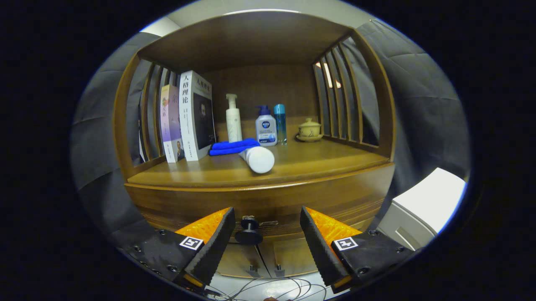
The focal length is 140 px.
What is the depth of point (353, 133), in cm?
31.5
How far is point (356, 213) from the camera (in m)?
0.20
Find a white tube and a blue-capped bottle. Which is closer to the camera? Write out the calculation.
White tube: at (257, 156), depth ≈ 18.7 cm
Blue-capped bottle: at (279, 108), depth ≈ 38.7 cm
Compare the depths: 18.7 < 38.7
Answer: white tube
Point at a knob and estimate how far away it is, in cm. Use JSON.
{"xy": [248, 234], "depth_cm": 13.3}
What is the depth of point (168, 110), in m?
0.25
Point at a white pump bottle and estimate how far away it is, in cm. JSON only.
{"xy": [231, 112], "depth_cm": 37.4}
